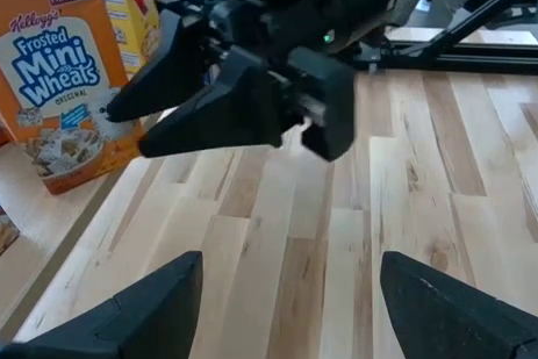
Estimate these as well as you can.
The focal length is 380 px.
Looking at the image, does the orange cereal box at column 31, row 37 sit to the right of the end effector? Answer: No
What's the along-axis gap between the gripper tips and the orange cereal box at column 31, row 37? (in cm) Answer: Approx. 12.9 cm
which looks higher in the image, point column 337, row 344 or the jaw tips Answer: The jaw tips
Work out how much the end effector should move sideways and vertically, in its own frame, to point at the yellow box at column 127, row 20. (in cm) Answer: Left by 12.7 cm; up by 9.4 cm
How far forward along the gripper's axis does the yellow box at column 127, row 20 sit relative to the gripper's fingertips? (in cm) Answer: Approx. 25.6 cm
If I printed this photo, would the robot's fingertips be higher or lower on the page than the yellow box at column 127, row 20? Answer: Lower
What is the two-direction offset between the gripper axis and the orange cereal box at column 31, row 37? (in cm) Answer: Left by 13.9 cm; up by 7.2 cm
